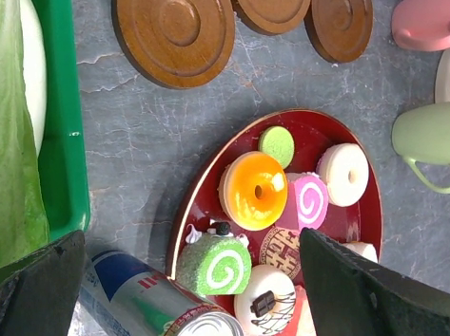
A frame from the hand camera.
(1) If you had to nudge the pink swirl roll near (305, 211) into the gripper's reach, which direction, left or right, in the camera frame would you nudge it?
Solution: Left.
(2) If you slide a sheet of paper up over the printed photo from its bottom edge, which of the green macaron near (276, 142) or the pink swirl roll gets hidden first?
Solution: The pink swirl roll.
